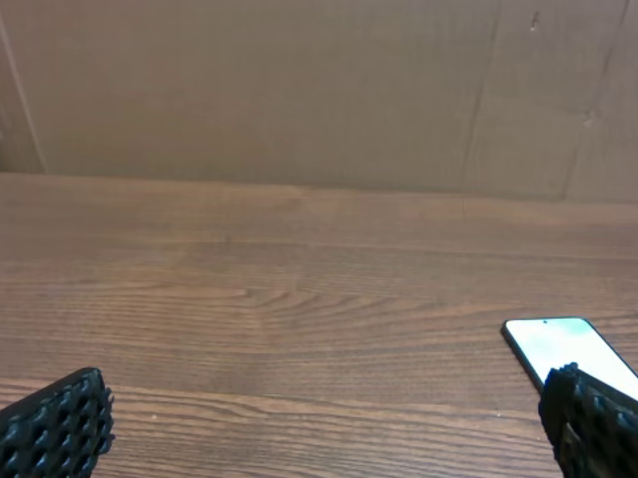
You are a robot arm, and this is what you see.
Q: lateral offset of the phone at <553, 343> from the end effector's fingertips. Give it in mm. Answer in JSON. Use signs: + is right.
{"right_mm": 186}
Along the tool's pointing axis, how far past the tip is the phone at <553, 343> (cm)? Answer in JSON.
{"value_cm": 19.8}
